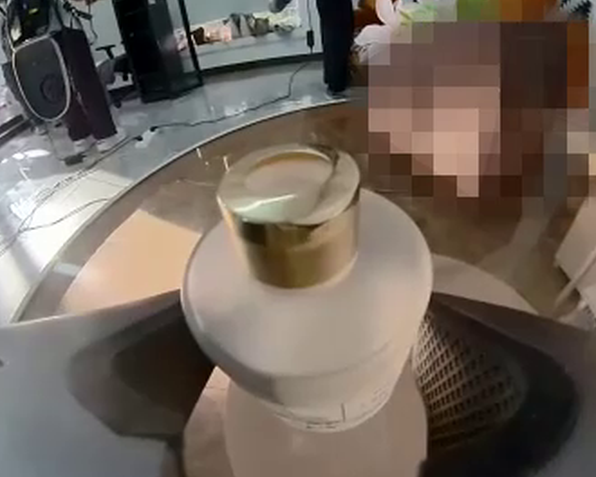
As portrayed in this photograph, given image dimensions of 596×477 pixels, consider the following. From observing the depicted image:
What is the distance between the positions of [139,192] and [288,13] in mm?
3074

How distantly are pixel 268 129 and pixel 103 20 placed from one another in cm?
376.0

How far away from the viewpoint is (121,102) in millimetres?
2489

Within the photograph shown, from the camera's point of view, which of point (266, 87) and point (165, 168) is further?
point (266, 87)

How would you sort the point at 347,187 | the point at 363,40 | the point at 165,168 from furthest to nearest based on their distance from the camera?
the point at 165,168 > the point at 363,40 > the point at 347,187

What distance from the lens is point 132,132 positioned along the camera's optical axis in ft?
5.582

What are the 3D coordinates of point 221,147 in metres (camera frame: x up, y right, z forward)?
(0.107, -0.095, 0.315)

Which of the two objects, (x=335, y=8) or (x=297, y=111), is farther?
(x=335, y=8)

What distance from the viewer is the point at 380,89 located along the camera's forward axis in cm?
22.3

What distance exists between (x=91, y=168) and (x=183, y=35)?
165.6 cm

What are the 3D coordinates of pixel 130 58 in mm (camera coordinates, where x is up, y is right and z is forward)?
(1597, -1651, 2023)

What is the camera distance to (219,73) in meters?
2.725

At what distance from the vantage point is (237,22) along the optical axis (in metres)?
2.341

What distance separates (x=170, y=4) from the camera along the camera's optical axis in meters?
1.760

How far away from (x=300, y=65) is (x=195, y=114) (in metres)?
1.384

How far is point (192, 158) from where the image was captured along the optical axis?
299 millimetres

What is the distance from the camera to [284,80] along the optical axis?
2073 mm

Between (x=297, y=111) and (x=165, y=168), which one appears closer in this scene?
(x=165, y=168)

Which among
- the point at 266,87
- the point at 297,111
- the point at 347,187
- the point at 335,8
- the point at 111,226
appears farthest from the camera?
the point at 266,87

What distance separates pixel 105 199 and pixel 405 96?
1329mm

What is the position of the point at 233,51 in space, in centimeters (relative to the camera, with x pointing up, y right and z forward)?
(205.0, -77.2, 256.6)

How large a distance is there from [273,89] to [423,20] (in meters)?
2.044

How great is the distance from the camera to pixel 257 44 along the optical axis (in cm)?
249.2
